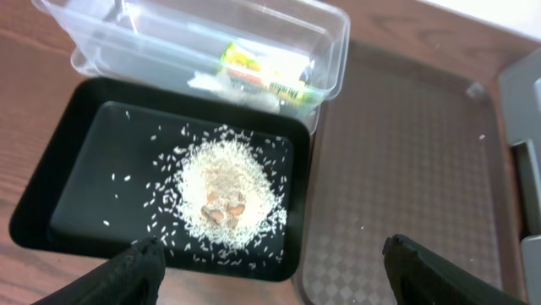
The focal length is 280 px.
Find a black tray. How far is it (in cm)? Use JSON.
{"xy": [119, 113], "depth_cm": 33.6}
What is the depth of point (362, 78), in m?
0.44
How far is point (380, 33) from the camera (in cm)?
48.8
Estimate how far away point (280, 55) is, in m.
0.42
